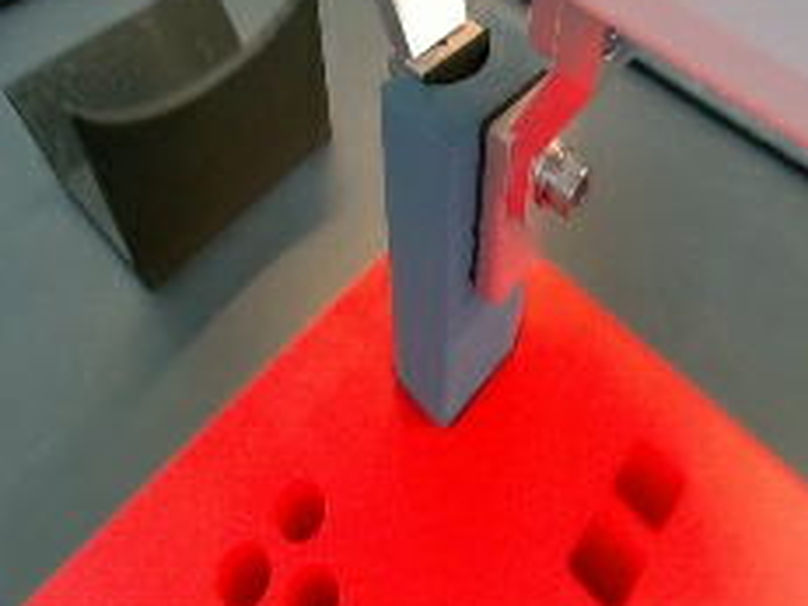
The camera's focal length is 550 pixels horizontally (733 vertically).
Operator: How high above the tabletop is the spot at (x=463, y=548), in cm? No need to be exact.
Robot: 5 centimetres
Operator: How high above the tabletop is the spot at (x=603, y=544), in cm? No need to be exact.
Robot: 4 centimetres
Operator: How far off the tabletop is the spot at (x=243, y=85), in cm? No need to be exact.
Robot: 5 centimetres
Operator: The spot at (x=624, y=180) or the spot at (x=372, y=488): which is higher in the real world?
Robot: the spot at (x=372, y=488)
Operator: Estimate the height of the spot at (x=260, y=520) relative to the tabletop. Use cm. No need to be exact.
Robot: 5 centimetres
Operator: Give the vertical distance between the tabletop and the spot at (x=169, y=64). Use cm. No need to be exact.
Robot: 2 centimetres
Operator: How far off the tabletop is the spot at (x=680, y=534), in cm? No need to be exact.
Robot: 5 centimetres
